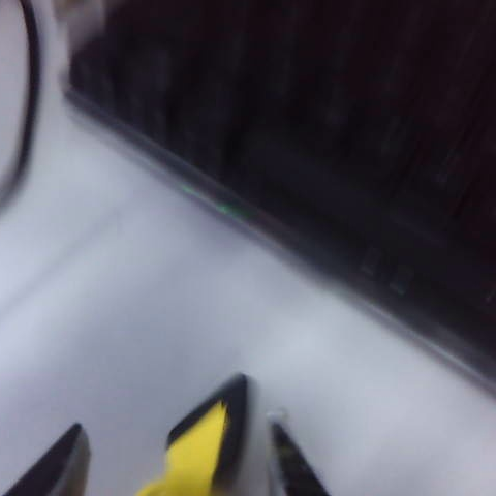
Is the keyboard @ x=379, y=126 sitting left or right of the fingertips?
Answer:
right
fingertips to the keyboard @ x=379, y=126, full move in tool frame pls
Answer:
right 53 mm, up 40 mm, forward 75 mm
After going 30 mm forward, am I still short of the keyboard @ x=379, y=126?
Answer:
yes
